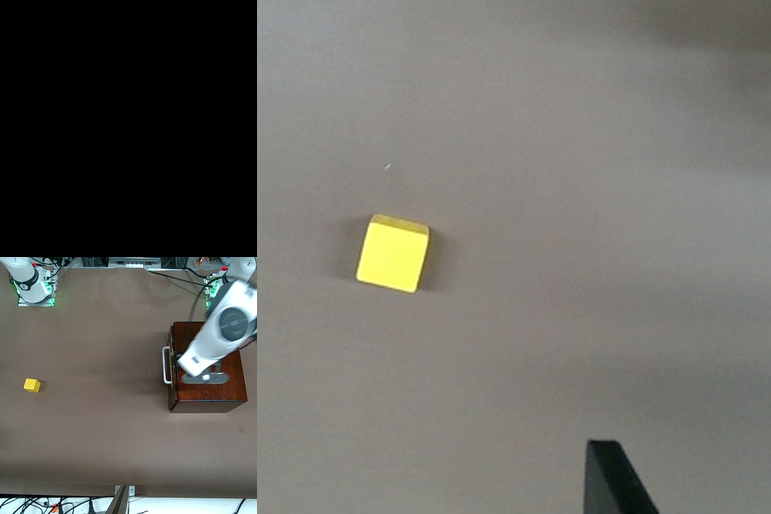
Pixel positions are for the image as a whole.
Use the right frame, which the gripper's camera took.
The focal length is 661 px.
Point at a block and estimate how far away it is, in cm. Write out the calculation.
Pixel: (394, 254)
Edge pixels: (385, 287), (402, 220)
Size in pixels = sqrt((402 - 385)**2 + (287 - 220)**2) = 69 px
Real size ~ 5.6 cm
Distance from the camera = focal length * real size / size in pixels = 661 * 5.6 / 69 = 53.6 cm
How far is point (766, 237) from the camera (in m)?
0.58
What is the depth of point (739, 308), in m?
0.59
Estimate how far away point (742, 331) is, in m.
0.59
